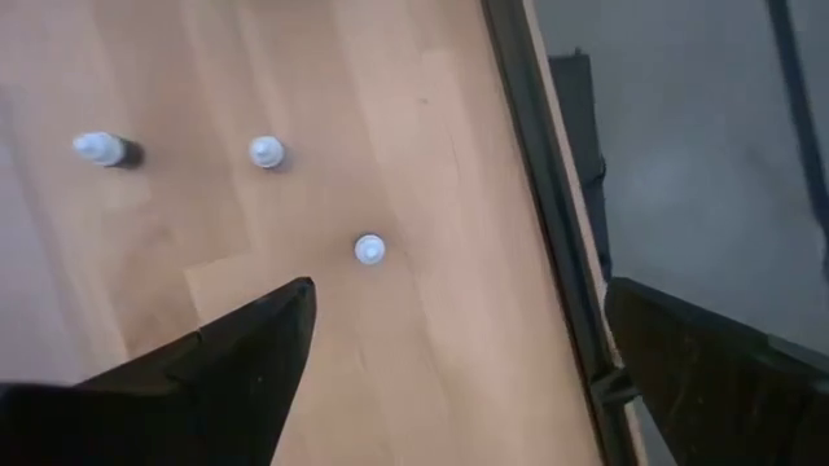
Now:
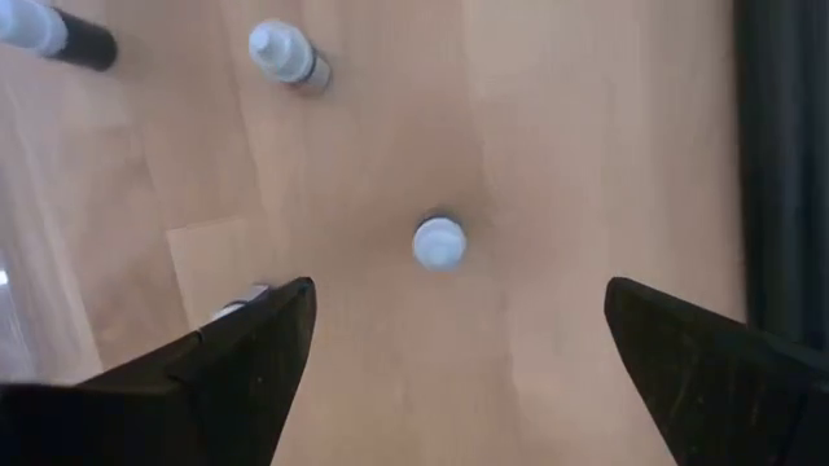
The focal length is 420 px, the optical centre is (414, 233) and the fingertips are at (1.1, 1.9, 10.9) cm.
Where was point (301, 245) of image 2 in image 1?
[279, 265]
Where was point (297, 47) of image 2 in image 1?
[277, 148]
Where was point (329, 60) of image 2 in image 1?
[289, 150]
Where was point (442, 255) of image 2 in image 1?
[374, 253]
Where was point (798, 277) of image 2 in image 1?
[568, 250]
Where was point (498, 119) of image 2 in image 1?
[393, 174]
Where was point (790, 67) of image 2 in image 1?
[537, 136]
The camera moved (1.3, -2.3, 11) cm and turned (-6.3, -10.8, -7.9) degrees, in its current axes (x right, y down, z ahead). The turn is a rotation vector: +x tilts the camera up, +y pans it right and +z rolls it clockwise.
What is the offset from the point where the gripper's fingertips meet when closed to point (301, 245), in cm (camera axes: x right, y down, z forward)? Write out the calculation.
Match in image 1: (279, 265)
Lens distortion: small
With the camera's turn undone = (279, 265) rotated by (6.3, 10.8, 7.9) degrees = (362, 206)
Disparity in x = 362 - 301 = 61 px
Pixels from centre = 362 - 414 = -52 px
Depth = (focal length * move right - pixels from centre * move ahead) / disparity = (420 * 1.3 - (-52) * 11) / 61 = (546 - (-572)) / 61 = 1118 / 61 = 18.3 cm
Right of the camera = (x - centre x) * depth / focal length = (301 - 414) * 18.3 / 420 = -4.9 cm
Down from the camera = (y - centre y) * depth / focal length = (245 - 233) * 18.3 / 420 = 0.5 cm
From the fingertips = (right, down, depth) - fingertips = (-4.9, 0.5, 18.3) - (1.1, 1.9, 10.9) = (-6.0, -1.4, 7.4) cm
If I closed now, would that point be between the fingertips? no
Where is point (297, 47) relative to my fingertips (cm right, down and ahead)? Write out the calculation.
Match in image 1: (277, 148)
Lens distortion: small
With the camera's turn undone = (277, 148) rotated by (6.3, 10.8, 7.9) degrees = (373, 90)
Disparity in x = 373 - 297 = 76 px
Pixels from centre = 373 - 414 = -41 px
Depth = (focal length * move right - pixels from centre * move ahead) / disparity = (420 * 1.3 - (-41) * 11) / 76 = (546 - (-451)) / 76 = 997 / 76 = 13.1 cm
Right of the camera = (x - centre x) * depth / focal length = (297 - 414) * 13.1 / 420 = -3.6 cm
Down from the camera = (y - centre y) * depth / focal length = (47 - 233) * 13.1 / 420 = -5.8 cm
From the fingertips = (right, down, depth) - fingertips = (-3.6, -5.8, 13.1) - (1.1, 1.9, 10.9) = (-4.7, -7.7, 2.2) cm
If I closed now, would that point be between the fingertips? no
